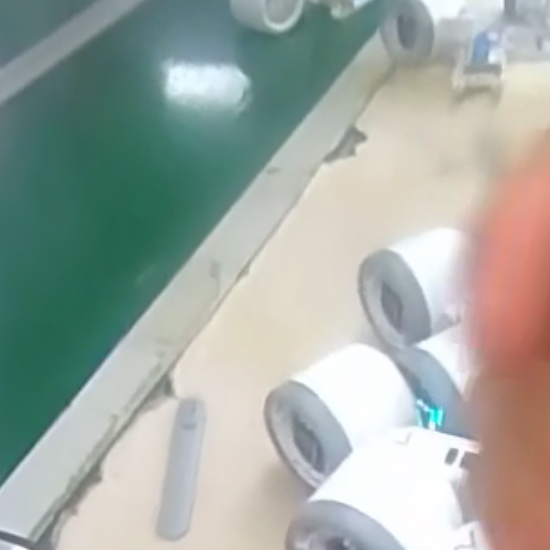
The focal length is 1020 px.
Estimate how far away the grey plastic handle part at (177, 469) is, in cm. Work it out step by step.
Edges: (194, 397), (170, 541)
True span ≈ 7.2 cm
Apparent span = √((194 − 170)² + (541 − 397)²) = 146 px
Distance from the camera = focal length × true span / apparent span = 1020 × 7.2 / 146 = 50.3 cm
